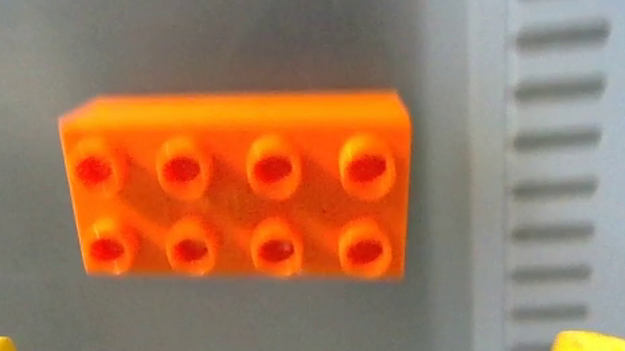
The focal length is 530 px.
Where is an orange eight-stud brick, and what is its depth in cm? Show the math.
Pixel: (237, 186)
Opposite edges: (70, 185), (409, 185)
Apparent size = 409 - 70 = 339 px
Actual size ≈ 6.2 cm
Depth = focal length · actual size / apparent size = 530 · 6.2 / 339 = 9.7 cm
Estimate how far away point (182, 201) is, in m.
0.099
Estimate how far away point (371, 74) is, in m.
0.109
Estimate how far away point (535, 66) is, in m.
0.105
